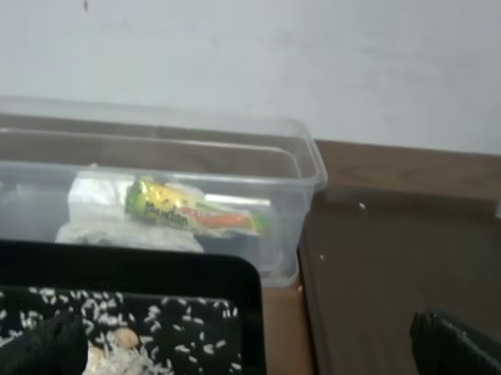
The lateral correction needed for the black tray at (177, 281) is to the left.
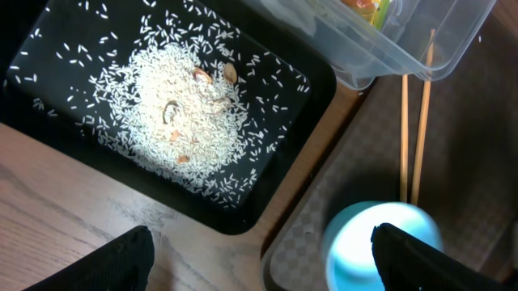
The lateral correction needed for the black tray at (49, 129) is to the left.
